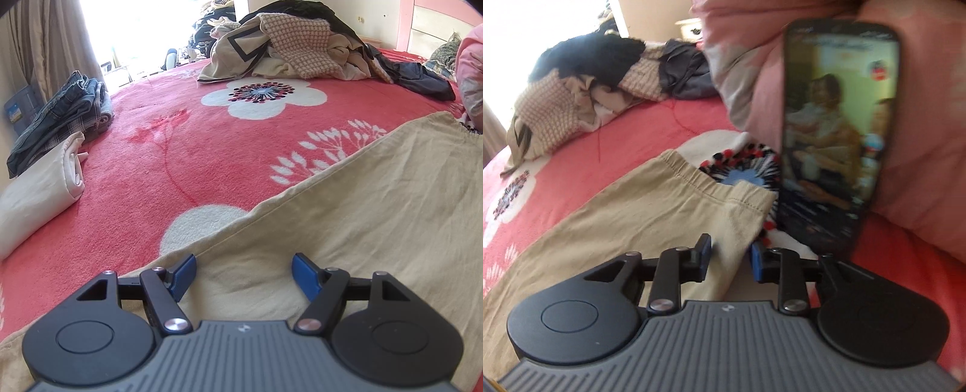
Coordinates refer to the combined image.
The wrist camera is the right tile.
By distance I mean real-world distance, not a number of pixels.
measured distance point [697, 183] to point [727, 136] ... 10.6 centimeters
measured distance point [791, 307] to point [664, 25] ... 194.8 centimeters
measured distance point [609, 129] to point [617, 41] ... 23.3 centimeters
point [617, 41] depth ... 38.9 centimeters
point [609, 129] minus point [791, 307] depth ... 31.4 centimeters
